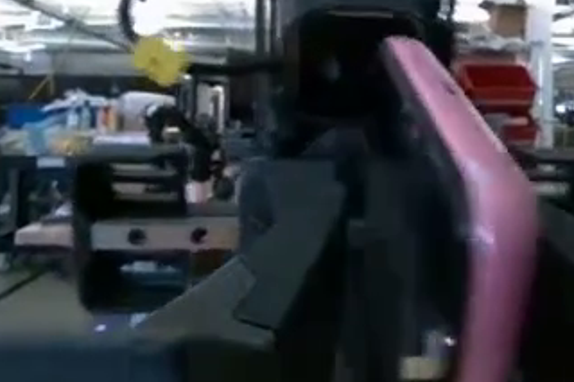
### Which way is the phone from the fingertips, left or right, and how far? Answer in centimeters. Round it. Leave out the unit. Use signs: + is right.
1

